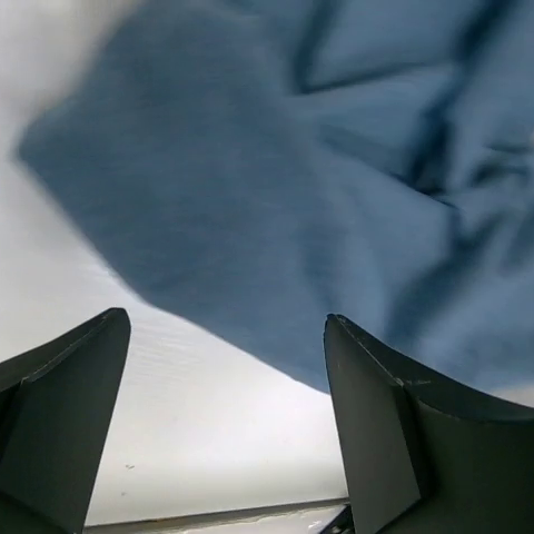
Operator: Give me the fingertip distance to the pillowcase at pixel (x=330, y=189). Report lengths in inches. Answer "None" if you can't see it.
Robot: approx 5.4 inches
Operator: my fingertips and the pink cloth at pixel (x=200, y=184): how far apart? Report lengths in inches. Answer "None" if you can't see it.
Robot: None
